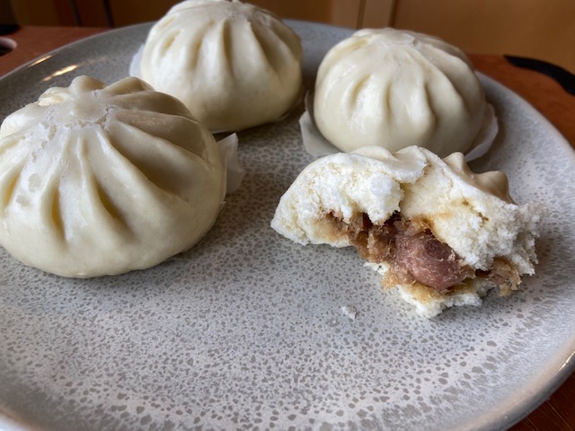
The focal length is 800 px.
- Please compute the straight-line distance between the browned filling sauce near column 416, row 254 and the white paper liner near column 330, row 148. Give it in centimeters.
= 7.8
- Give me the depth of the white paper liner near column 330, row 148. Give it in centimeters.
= 31.6
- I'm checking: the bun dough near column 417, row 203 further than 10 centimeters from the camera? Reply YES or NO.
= YES
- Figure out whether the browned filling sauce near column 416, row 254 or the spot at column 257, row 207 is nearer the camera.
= browned filling sauce near column 416, row 254
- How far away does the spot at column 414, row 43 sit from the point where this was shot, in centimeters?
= 30.6
